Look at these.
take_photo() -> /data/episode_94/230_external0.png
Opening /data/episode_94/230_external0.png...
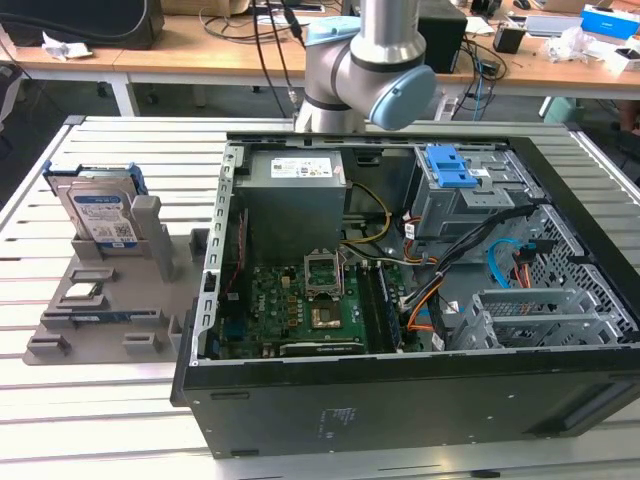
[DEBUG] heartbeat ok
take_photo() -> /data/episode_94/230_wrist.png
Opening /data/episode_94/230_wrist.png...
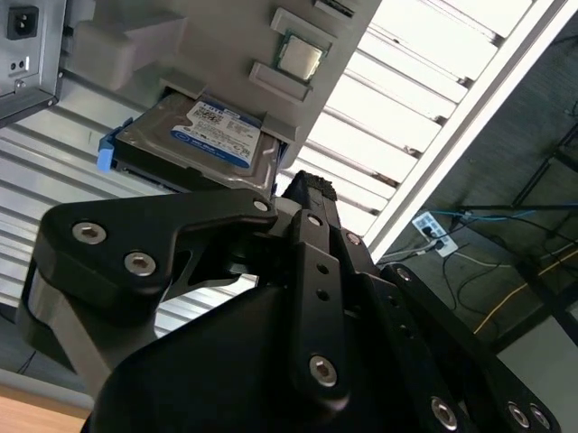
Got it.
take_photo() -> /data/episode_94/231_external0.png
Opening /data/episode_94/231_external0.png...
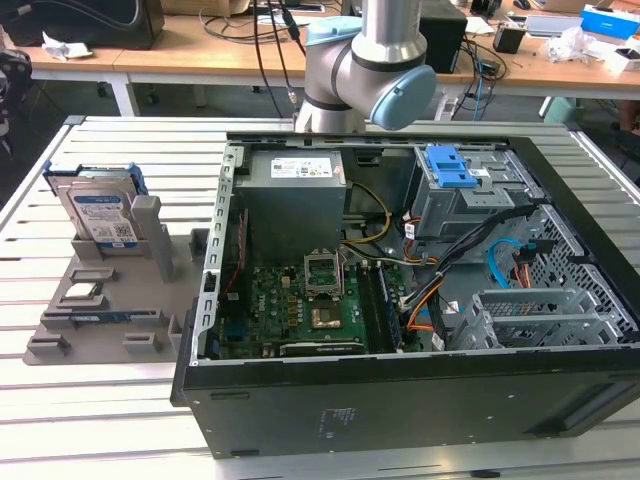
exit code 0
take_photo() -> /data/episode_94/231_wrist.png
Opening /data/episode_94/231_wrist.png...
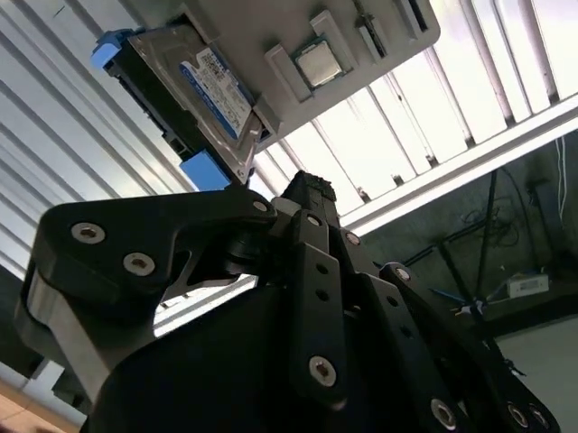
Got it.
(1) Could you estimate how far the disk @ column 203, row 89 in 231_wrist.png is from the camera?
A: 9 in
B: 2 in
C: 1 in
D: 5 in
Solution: A
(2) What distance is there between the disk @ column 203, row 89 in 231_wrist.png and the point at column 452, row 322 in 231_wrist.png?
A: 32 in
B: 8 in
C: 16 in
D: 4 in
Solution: B
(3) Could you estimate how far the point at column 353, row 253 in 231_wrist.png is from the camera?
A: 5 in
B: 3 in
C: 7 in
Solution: A
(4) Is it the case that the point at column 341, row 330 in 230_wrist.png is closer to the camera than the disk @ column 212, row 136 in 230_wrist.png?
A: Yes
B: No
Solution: A
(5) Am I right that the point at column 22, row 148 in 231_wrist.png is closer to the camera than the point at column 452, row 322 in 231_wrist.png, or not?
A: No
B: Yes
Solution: A
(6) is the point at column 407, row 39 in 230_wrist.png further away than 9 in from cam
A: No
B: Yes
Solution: B
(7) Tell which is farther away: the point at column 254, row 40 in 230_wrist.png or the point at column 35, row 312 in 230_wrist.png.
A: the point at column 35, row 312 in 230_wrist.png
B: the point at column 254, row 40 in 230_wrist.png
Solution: B
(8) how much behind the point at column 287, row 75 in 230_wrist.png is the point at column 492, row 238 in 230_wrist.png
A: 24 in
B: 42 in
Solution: B
